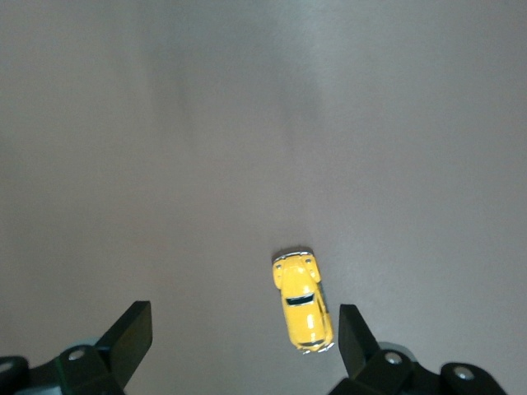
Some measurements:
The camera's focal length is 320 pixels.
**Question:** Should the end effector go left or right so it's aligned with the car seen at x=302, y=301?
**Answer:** Right.

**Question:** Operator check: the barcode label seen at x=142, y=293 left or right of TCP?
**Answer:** Barcode label not found.

